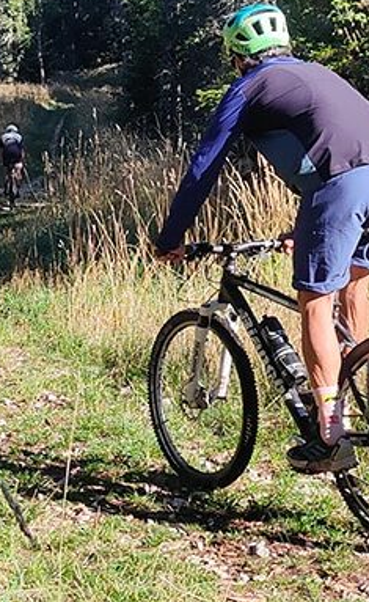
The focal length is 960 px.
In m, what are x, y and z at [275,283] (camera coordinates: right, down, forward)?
(0.64, -0.12, 6.79)

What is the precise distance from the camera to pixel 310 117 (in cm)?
383

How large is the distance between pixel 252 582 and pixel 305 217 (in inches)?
58.7

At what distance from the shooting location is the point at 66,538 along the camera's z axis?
165 inches

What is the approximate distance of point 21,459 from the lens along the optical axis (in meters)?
5.20

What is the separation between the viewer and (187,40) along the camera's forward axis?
1211 inches

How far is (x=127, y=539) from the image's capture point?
14.1ft

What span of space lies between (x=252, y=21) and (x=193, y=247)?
3.44 feet

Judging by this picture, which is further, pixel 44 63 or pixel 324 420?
pixel 44 63

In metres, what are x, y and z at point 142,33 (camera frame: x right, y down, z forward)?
(-1.48, -9.36, 33.17)

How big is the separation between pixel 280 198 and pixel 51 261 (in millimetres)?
3883

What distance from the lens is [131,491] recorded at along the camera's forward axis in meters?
4.85

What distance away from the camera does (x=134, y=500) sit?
4.72 m

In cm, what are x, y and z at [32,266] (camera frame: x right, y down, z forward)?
(-173, -39, 1083)

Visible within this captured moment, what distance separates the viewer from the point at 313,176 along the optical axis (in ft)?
12.8

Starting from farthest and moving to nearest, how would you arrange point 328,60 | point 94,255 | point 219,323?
point 328,60 → point 94,255 → point 219,323

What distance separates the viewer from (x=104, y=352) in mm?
7085

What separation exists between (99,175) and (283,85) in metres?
7.99

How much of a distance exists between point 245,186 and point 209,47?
24.7 meters

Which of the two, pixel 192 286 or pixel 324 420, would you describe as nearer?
pixel 324 420

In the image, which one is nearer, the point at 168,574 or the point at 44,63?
the point at 168,574

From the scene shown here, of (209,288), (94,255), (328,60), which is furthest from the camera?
(328,60)

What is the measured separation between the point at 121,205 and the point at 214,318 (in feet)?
18.3
